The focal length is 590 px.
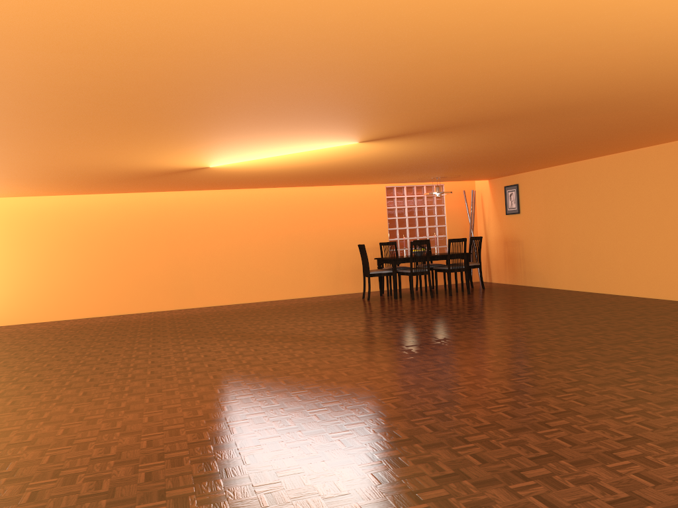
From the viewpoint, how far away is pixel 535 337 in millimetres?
4786

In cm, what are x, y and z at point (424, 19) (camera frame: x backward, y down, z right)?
(-221, -88, 32)

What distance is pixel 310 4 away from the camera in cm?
200

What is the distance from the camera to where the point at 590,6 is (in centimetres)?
219

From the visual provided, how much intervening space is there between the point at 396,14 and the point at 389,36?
224 mm

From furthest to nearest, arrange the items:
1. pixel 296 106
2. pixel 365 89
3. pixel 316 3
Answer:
pixel 296 106 → pixel 365 89 → pixel 316 3

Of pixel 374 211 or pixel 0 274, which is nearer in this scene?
pixel 0 274

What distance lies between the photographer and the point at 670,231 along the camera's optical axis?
6.39 metres

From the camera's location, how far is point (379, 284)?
28.9ft

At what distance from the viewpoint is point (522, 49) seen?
2666 mm

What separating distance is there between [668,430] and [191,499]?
6.52 ft

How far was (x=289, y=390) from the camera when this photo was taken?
3.59m

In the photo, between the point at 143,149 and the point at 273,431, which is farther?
the point at 143,149

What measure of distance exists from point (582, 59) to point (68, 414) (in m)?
3.37

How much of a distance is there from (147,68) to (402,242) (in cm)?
748

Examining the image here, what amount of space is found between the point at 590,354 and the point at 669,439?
1.67 m

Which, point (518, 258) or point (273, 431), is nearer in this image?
point (273, 431)

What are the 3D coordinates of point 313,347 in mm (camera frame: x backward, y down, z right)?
(-4968, 793, -216)

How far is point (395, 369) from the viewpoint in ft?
13.0

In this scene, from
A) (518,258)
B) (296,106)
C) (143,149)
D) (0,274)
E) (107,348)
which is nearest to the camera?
(296,106)

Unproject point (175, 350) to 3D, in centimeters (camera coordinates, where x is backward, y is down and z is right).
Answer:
(-527, 86, -147)

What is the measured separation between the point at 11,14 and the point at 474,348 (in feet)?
12.0

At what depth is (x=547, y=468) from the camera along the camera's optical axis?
2.20 metres
